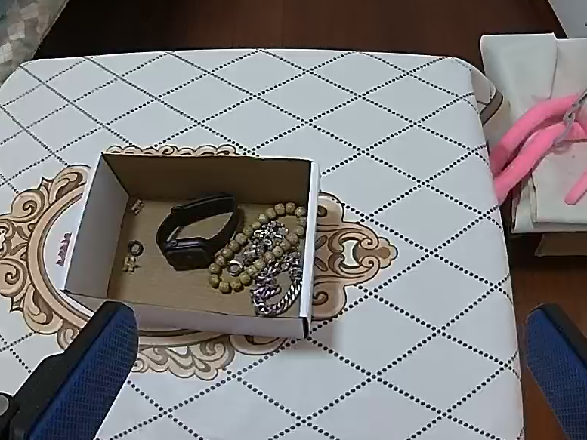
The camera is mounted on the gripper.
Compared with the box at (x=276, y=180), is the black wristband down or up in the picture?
down
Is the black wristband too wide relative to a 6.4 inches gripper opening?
no
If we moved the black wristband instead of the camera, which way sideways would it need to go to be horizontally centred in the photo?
right
